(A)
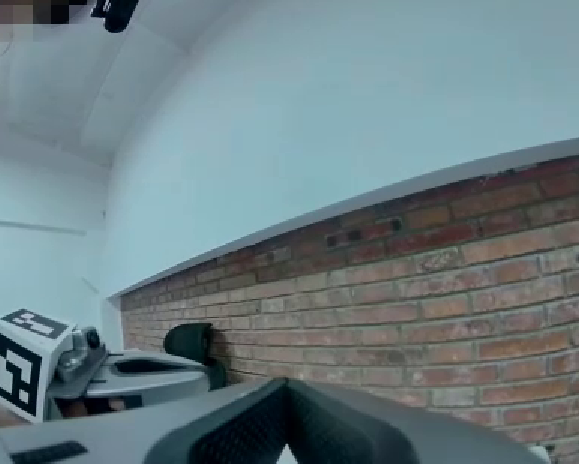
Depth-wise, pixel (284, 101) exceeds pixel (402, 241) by 15.2cm.
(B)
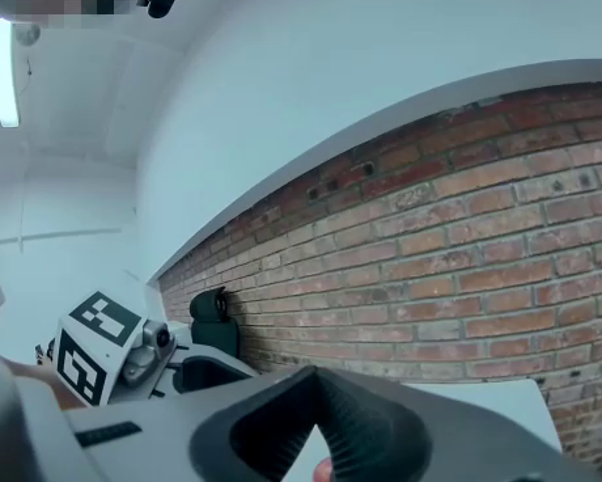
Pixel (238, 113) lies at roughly 66.9cm from the camera.
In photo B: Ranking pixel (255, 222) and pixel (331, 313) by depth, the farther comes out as pixel (255, 222).
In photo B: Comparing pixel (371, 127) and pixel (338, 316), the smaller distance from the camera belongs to pixel (371, 127).
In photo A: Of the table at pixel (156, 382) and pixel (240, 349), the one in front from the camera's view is the table at pixel (156, 382).
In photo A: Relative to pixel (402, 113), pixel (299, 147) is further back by 15.7cm.
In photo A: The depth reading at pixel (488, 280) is 40.6cm.
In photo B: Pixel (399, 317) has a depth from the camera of 45.2cm.
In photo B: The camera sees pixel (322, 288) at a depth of 61.1cm.
